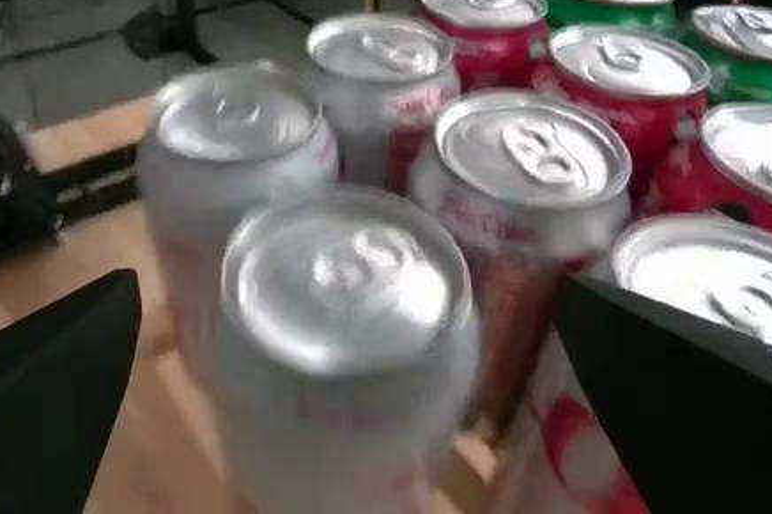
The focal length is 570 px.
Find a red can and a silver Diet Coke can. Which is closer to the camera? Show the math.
Red can: pixel (625, 71), depth ≈ 19.9 cm
Silver Diet Coke can: pixel (236, 151), depth ≈ 16.0 cm
Comparison: 16.0 < 19.9
Answer: silver Diet Coke can
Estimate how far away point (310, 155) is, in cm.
16.4
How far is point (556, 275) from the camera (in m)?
0.151
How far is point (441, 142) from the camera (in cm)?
16.7
